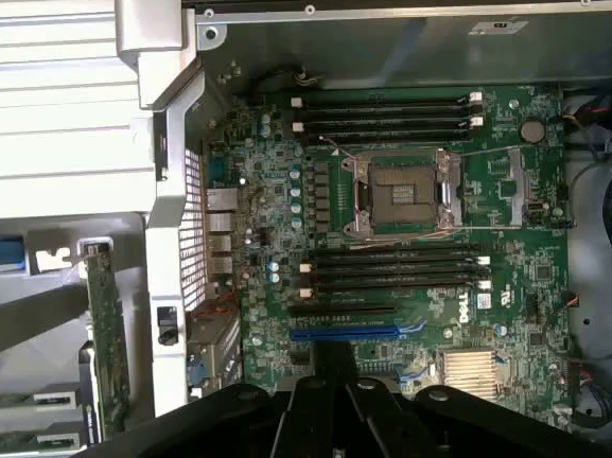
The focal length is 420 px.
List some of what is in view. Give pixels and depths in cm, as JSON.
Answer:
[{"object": "thin greenish strip", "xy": [20, 400], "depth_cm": 36.5}]

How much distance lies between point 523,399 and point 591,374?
0.062m

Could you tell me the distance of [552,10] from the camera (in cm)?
22.0

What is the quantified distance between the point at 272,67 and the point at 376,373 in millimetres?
263

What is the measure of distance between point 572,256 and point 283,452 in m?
0.366

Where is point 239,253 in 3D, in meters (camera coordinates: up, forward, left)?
(-0.021, 0.355, 0.057)

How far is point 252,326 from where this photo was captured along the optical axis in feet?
1.180

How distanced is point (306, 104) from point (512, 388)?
0.302m

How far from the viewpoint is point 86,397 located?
30.0 centimetres

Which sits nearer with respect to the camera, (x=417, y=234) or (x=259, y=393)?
(x=259, y=393)

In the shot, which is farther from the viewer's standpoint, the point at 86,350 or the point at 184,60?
the point at 86,350

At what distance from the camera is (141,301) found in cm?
37.6

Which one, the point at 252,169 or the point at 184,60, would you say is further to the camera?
the point at 252,169

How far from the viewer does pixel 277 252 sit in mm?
358

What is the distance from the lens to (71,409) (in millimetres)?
370

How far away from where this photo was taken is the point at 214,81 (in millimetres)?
251

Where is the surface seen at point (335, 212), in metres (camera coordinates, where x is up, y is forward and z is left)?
(0.014, 0.357, -0.025)

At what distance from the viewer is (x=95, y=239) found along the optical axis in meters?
0.331
